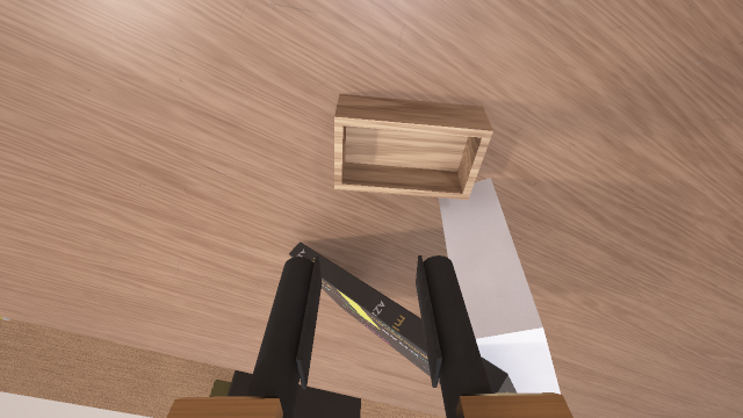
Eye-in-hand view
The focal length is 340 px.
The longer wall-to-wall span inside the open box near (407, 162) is 60 millimeters.
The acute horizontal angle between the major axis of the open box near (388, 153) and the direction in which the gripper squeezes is 4 degrees.
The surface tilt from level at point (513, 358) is 0 degrees.
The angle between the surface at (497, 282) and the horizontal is 90 degrees.
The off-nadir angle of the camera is 43 degrees.
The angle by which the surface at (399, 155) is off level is 0 degrees.
